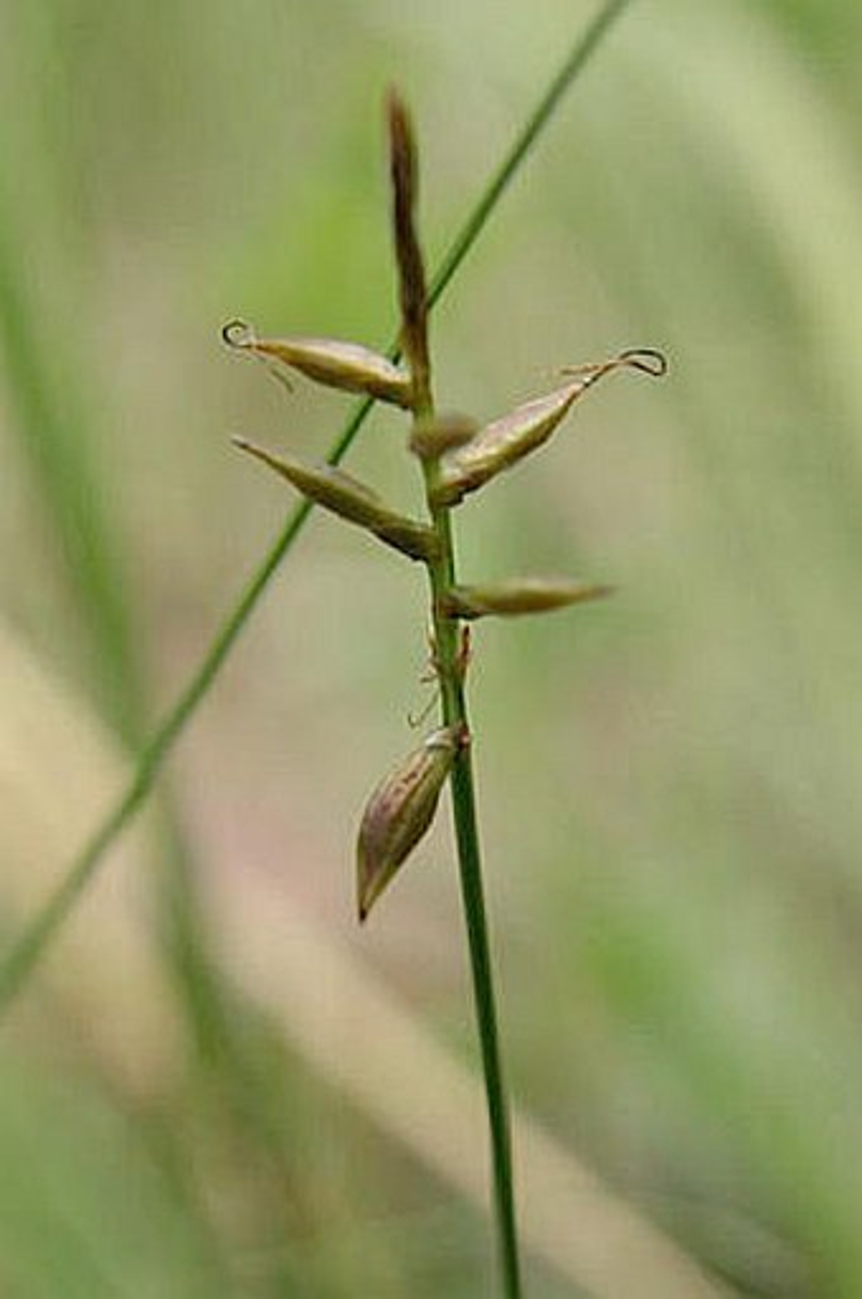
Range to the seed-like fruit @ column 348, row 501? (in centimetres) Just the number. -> 10.5
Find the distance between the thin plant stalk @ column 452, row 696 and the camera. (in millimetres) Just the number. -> 108
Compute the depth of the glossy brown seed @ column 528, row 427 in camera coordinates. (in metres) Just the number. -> 0.106
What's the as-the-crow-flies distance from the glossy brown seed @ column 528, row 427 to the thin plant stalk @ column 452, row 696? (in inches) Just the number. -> 0.3
